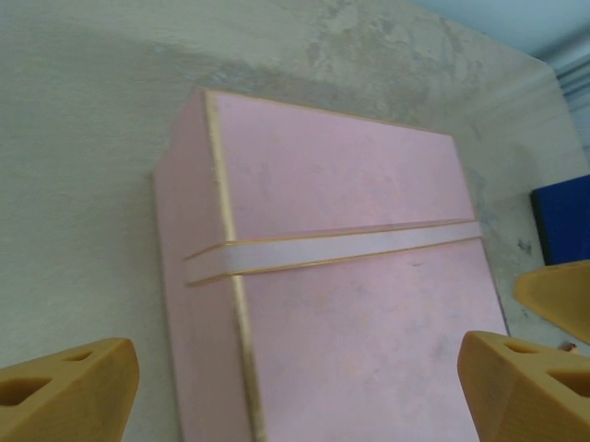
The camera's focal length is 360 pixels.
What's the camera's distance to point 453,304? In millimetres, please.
160 mm
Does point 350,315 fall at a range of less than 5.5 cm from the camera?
Nope
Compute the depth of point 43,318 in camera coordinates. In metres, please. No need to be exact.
0.13 m
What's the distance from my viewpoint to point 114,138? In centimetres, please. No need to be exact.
16 cm
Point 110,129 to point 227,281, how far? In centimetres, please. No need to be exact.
11 cm
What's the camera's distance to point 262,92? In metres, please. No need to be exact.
0.22 m
